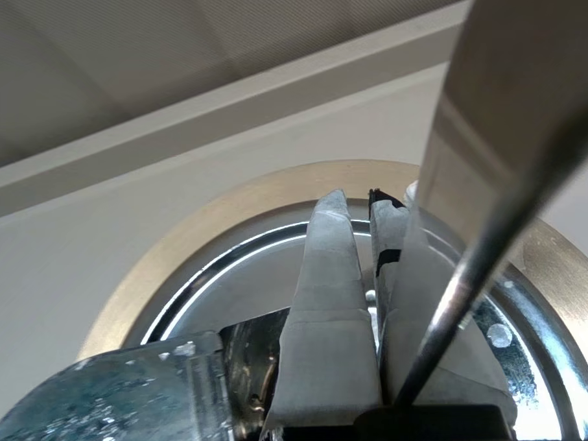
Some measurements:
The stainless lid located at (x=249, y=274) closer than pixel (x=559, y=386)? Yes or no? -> No.
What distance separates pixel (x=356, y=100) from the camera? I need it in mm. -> 251
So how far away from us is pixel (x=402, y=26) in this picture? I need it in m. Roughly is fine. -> 0.23
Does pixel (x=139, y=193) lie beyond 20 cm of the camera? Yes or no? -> Yes.
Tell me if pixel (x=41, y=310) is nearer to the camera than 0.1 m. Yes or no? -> No.
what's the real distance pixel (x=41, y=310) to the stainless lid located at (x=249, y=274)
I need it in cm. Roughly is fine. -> 13
